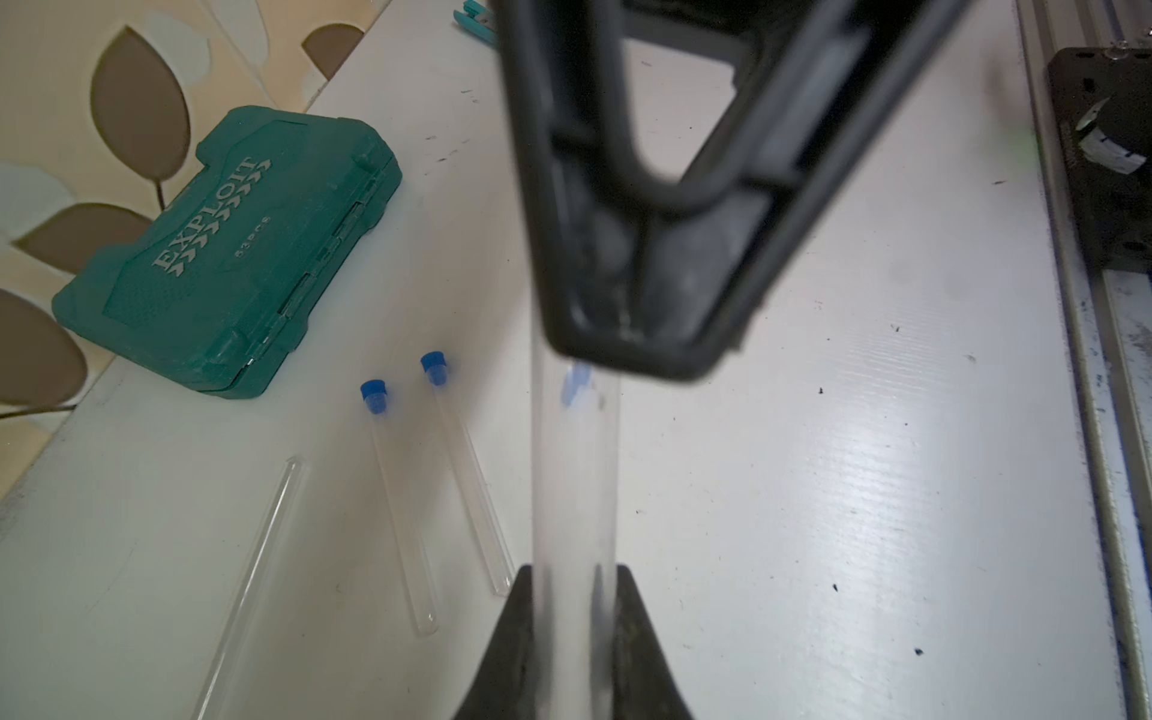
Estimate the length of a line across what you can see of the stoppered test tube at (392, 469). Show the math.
Actual size ≈ 16.1 cm
Edge pixels: (372, 379), (430, 634)
Apparent size = √((430 - 372)² + (634 - 379)²) = 262 px
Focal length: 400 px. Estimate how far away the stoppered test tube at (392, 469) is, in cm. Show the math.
Depth = focal length × actual size / apparent size = 400 × 16.1 / 262 = 24.6 cm
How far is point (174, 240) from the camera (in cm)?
32.6
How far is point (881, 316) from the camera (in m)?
0.264
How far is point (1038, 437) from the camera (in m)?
0.222
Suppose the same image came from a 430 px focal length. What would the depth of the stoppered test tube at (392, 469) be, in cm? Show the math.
Depth = focal length × actual size / apparent size = 430 × 16.1 / 262 = 26.4 cm
